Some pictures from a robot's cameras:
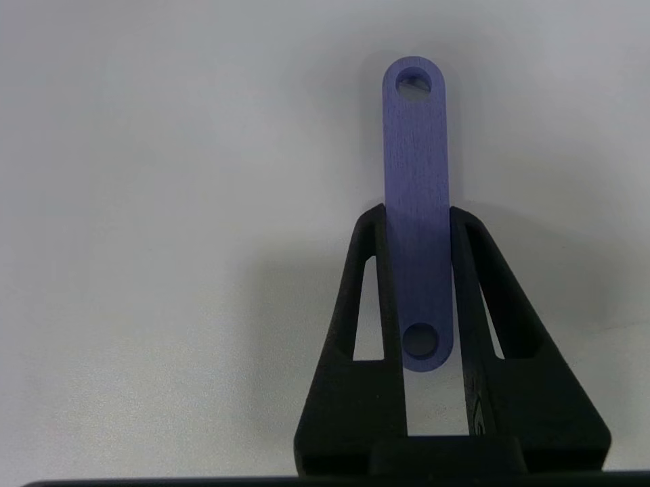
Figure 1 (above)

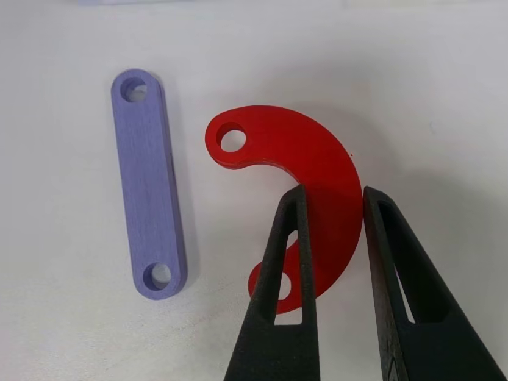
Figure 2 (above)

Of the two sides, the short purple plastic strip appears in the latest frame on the left.
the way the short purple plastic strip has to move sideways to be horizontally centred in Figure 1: left.
